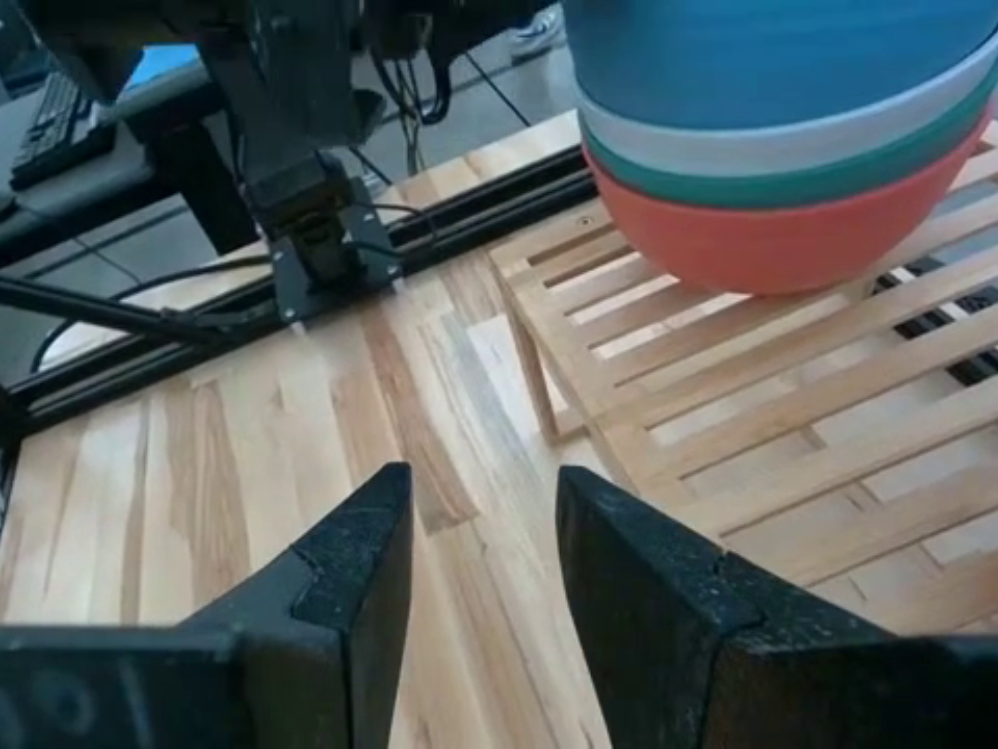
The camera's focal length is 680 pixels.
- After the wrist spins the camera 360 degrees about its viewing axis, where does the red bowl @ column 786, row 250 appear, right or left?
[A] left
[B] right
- [B] right
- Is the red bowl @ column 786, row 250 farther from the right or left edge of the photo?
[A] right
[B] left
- [B] left
